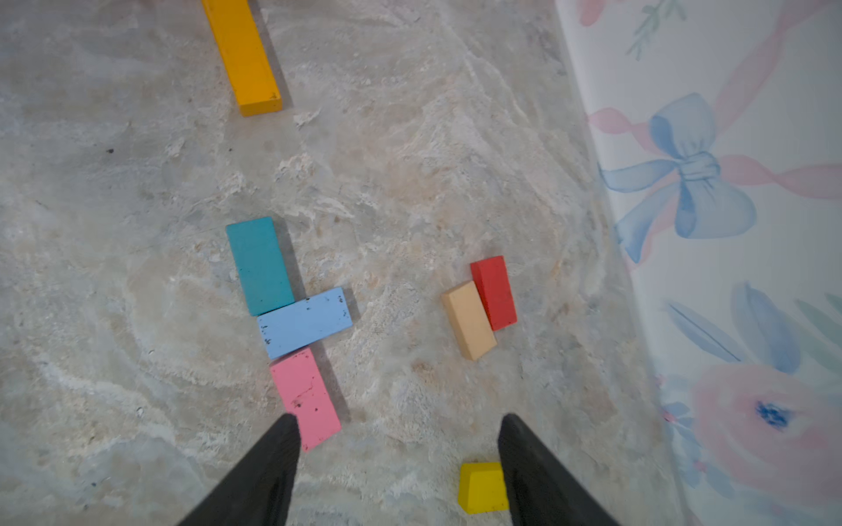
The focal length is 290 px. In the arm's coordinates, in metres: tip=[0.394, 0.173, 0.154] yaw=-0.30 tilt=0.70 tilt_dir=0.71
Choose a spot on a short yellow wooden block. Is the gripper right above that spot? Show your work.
Short yellow wooden block: pixel (463, 303)
Spot straight below the gripper: (328, 354)
Gap right in the image: about 0.111 m
Gap up in the image: about 0.036 m
Image right, in the arm's axes = (cos(yaw), sin(yaw)) = (cos(-0.30), sin(-0.30)) = (0.955, -0.296)
Image up, in the arm's axes = (-sin(yaw), cos(yaw)) = (0.296, 0.955)
Move = gap right * image right + gap up * image up = 0.111 * (0.955, -0.296) + 0.036 * (0.296, 0.955) = (0.117, 0.002) m
Goal = tip + move = (0.394, 0.173) + (0.117, 0.002) = (0.511, 0.175) m
Length of the move = sqrt(0.117^2 + 0.002^2) = 0.117 m
Lined up (within 0.02 m)? 0.117 >= 0.02, so no
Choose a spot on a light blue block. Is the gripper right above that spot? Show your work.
Light blue block: pixel (317, 316)
Spot straight below the gripper: (328, 354)
Gap right in the image: about -0.012 m
Gap up in the image: about 0.028 m
Image right, in the arm's axes = (cos(yaw), sin(yaw)) = (cos(-0.30), sin(-0.30)) = (0.955, -0.296)
Image up, in the arm's axes = (-sin(yaw), cos(yaw)) = (0.296, 0.955)
Move = gap right * image right + gap up * image up = -0.012 * (0.955, -0.296) + 0.028 * (0.296, 0.955) = (-0.003, 0.030) m
Goal = tip + move = (0.394, 0.173) + (-0.003, 0.030) = (0.391, 0.203) m
Length of the move = sqrt((-0.003)^2 + 0.030^2) = 0.030 m
Lined up (within 0.02 m)? 0.030 >= 0.02, so no
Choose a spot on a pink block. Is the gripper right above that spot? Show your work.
Pink block: pixel (296, 375)
Spot straight below the gripper: (328, 354)
Gap right in the image: about -0.023 m
Gap up in the image: about -0.009 m
Image right, in the arm's axes = (cos(yaw), sin(yaw)) = (cos(-0.30), sin(-0.30)) = (0.955, -0.296)
Image up, in the arm's axes = (-sin(yaw), cos(yaw)) = (0.296, 0.955)
Move = gap right * image right + gap up * image up = -0.023 * (0.955, -0.296) + (-0.009) * (0.296, 0.955) = (-0.025, -0.002) m
Goal = tip + move = (0.394, 0.173) + (-0.025, -0.002) = (0.369, 0.171) m
Length of the move = sqrt((-0.025)^2 + (-0.002)^2) = 0.025 m
Lined up (within 0.02 m)? 0.025 >= 0.02, so no
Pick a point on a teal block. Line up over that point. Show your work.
Teal block: pixel (252, 239)
Spot straight below the gripper: (328, 354)
Gap right in the image: about -0.055 m
Gap up in the image: about 0.076 m
Image right, in the arm's axes = (cos(yaw), sin(yaw)) = (cos(-0.30), sin(-0.30)) = (0.955, -0.296)
Image up, in the arm's axes = (-sin(yaw), cos(yaw)) = (0.296, 0.955)
Move = gap right * image right + gap up * image up = -0.055 * (0.955, -0.296) + 0.076 * (0.296, 0.955) = (-0.030, 0.089) m
Goal = tip + move = (0.394, 0.173) + (-0.030, 0.089) = (0.364, 0.262) m
Length of the move = sqrt((-0.030)^2 + 0.089^2) = 0.094 m
Lined up before the move (within 0.02 m)? 0.094 >= 0.02, so no
